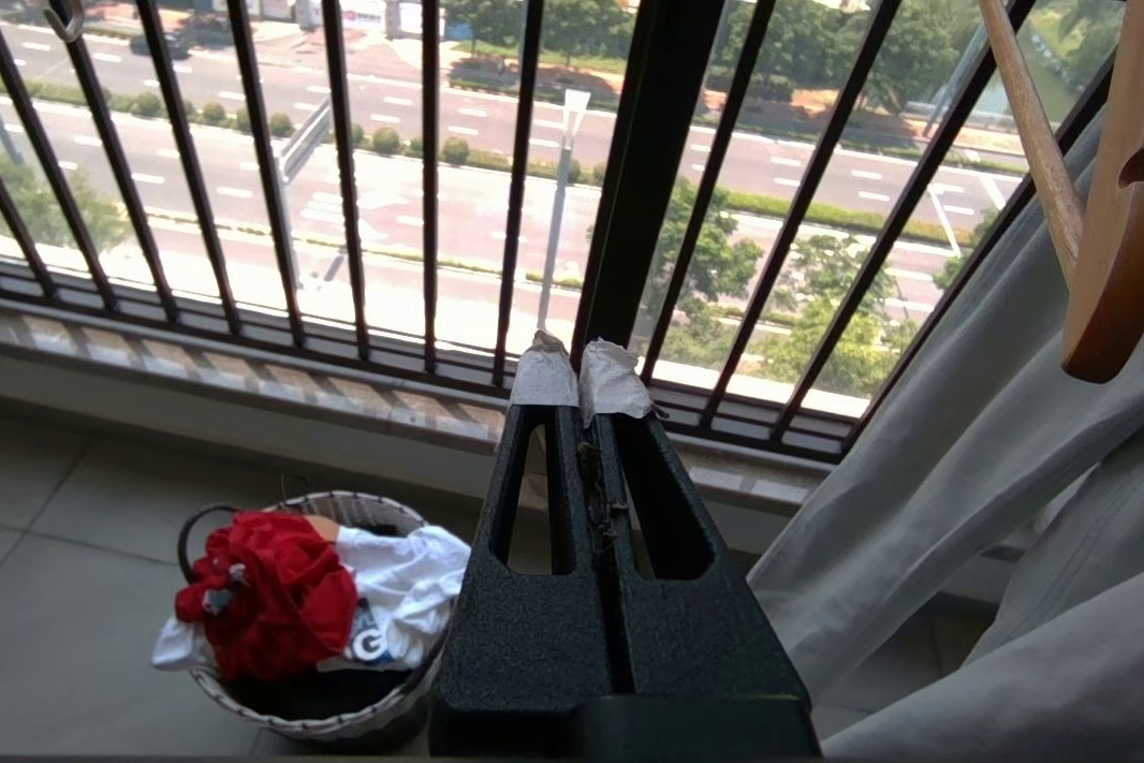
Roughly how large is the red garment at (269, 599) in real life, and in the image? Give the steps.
Physical size: about 22.1 cm
Edges: (216, 530), (316, 661)
Apparent size = sqrt((316 - 216)^2 + (661 - 530)^2) = 165 px
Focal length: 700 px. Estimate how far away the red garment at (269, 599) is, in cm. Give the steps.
Depth = focal length * physical size / apparent size = 700 * 22.1 / 165 = 93.8 cm
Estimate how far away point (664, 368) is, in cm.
125.0
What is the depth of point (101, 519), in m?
1.381
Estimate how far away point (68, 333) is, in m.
1.336
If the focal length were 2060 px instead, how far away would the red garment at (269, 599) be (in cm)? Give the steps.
Depth = focal length * physical size / apparent size = 2060 * 22.1 / 165 = 275.9 cm
